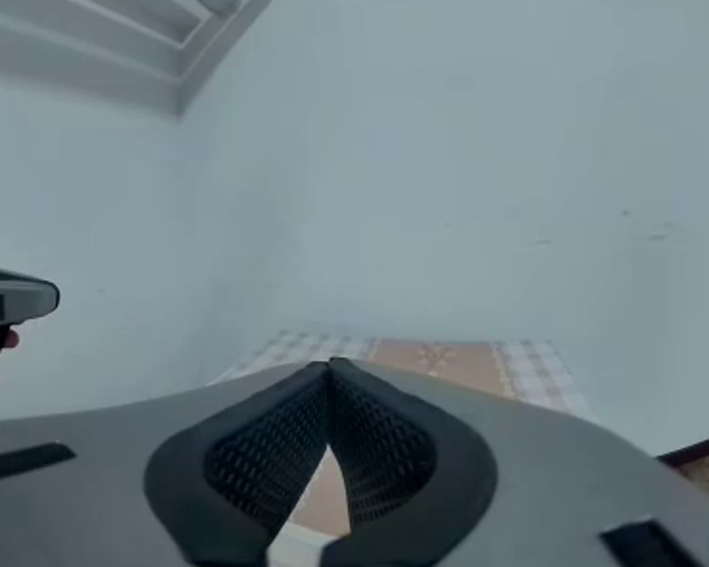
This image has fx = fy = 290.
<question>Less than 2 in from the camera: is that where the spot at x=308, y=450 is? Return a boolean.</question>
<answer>False</answer>
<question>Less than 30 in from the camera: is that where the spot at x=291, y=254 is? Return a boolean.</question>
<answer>False</answer>
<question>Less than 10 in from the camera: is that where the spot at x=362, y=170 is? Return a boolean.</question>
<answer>False</answer>
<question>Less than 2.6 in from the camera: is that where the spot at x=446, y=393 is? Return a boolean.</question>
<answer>False</answer>
